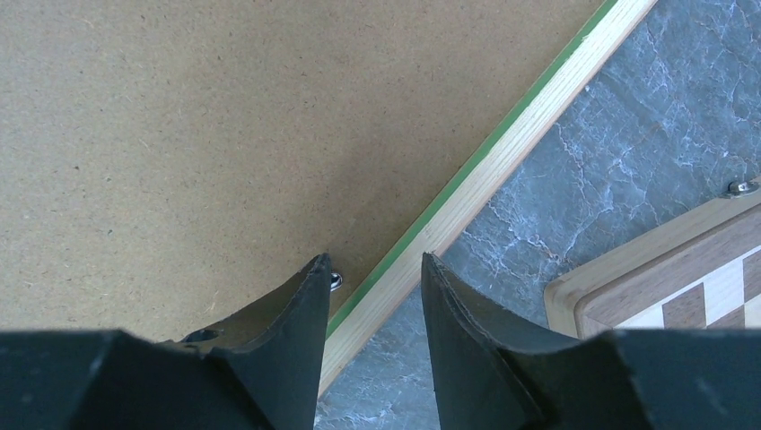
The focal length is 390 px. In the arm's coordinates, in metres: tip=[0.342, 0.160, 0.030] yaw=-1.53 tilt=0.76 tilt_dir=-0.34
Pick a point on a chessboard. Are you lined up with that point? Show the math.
Chessboard: at (677, 279)
Spot straight below the gripper: (364, 251)
Error right in the image ≈ 0.166 m
Error up in the image ≈ -0.028 m
Image right, in the arm's axes = (cos(yaw), sin(yaw)) = (cos(-1.53), sin(-1.53)) = (0.041, -0.999)
Image up, in the arm's axes = (-sin(yaw), cos(yaw)) = (0.999, 0.041)
Move = error right × image right + error up × image up = 0.166 × (0.041, -0.999) + (-0.028) × (0.999, 0.041) = (-0.021, -0.167) m
Target = tip + move = (0.342, 0.160) + (-0.021, -0.167) = (0.321, -0.007) m
Distance to move = √((-0.021)² + (-0.167)²) = 0.168 m
Lined up (within 0.02 m)? 0.168 ≥ 0.02, so no
